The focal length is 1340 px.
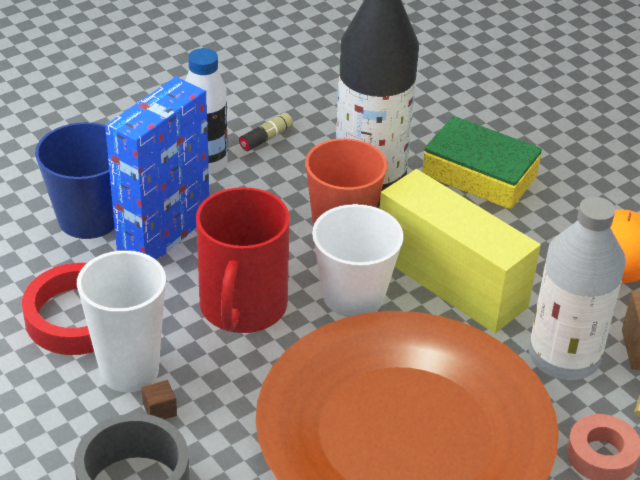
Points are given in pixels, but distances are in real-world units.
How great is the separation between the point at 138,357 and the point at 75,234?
0.747ft

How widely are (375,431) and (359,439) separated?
1.7 centimetres

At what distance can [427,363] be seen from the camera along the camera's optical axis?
1.231 metres

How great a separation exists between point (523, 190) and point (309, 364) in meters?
0.347

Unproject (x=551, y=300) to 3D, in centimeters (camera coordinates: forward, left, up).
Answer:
(118.2, -20.4, -5.3)

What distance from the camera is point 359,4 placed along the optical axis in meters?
1.698

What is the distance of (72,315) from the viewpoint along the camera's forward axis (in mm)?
1270

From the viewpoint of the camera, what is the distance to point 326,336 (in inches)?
48.61

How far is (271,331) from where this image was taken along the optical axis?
126.3cm

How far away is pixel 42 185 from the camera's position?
55.58 inches

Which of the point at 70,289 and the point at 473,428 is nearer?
the point at 473,428

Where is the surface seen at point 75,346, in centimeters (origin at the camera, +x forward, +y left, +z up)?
(122.5, 22.3, -9.7)

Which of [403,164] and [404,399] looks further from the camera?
[403,164]

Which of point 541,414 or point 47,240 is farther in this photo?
point 47,240

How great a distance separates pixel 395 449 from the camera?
3.796 ft

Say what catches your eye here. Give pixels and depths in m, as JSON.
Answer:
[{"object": "battery", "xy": [265, 131], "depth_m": 1.467}]

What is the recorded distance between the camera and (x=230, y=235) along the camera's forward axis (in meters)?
1.285

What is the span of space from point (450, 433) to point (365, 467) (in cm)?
8.5
